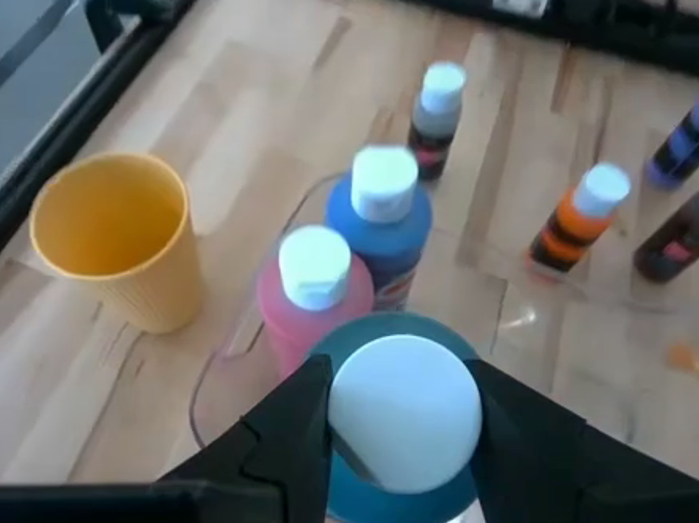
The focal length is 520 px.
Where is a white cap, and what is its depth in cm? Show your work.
Pixel: (404, 416)
Edges: (404, 335), (404, 492)
Apparent size = 492 - 335 = 157 px
Actual size ≈ 2.6 cm
Distance from the camera = focal length * actual size / apparent size = 520 * 2.6 / 157 = 8.6 cm
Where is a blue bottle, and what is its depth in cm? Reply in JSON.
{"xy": [382, 209], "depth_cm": 21.7}
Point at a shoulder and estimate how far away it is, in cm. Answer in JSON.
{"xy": [384, 506], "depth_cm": 9.9}
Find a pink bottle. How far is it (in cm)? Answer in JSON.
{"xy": [311, 289], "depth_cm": 19.5}
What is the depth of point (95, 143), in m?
0.424
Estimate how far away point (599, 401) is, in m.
0.344
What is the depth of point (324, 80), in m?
0.466
